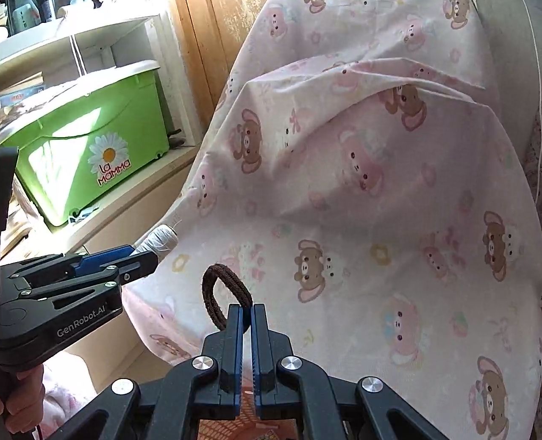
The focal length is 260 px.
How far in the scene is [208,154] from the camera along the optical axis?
1.337 ft

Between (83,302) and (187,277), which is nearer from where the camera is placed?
(83,302)

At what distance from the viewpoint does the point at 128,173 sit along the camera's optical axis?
0.588m

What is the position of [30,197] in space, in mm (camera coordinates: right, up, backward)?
(-508, 66, -377)

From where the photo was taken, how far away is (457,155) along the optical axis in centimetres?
22.9

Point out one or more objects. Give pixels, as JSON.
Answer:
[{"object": "brown hair tie", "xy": [223, 295]}]

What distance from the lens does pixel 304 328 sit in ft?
0.785

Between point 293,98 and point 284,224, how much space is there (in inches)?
7.02

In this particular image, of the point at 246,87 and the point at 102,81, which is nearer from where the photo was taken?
the point at 246,87

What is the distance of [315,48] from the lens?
419mm

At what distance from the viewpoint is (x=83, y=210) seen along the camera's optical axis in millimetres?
493

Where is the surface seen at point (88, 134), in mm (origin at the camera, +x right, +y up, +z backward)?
(-394, 202, -450)

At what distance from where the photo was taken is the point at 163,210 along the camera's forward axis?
647 millimetres

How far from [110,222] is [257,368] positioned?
569 mm

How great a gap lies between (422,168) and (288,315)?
221mm

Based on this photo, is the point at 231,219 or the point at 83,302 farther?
the point at 231,219

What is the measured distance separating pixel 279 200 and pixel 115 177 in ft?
1.411

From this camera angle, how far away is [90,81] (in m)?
0.399
